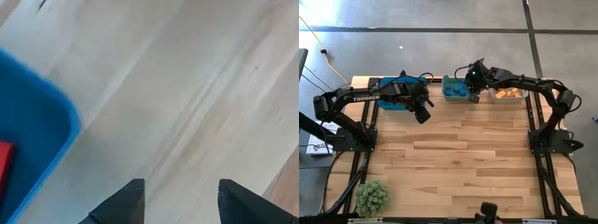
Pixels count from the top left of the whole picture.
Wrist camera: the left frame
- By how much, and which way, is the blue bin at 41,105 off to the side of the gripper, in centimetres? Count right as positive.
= -9.2
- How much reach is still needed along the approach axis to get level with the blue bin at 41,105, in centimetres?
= 9.9
